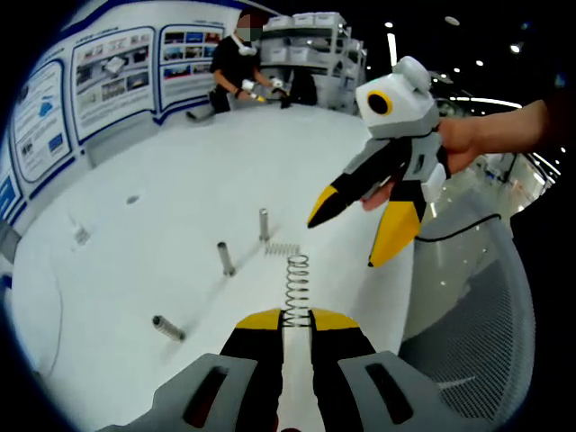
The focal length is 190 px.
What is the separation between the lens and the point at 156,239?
0.892 feet

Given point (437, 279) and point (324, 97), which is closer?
point (437, 279)

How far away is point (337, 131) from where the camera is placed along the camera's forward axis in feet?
2.758

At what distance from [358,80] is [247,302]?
11.748 feet

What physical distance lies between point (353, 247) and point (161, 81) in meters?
2.351

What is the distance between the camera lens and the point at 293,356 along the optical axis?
0.561ft

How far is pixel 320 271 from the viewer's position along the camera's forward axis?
262mm

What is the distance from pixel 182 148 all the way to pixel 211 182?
1.071 feet

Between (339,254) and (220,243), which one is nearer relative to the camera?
(220,243)

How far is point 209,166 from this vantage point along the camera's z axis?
0.474 metres

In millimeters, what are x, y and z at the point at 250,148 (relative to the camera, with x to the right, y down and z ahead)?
(-131, -230, 579)

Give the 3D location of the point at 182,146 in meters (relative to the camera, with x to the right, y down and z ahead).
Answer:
(-0.414, -0.281, 0.601)

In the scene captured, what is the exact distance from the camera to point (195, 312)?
0.644 feet

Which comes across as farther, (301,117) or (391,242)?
(301,117)

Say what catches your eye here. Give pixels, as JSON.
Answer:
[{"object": "spring", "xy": [296, 282]}]

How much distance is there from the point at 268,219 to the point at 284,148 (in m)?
0.357

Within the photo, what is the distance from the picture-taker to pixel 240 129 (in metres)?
0.762

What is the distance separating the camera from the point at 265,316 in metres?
0.093
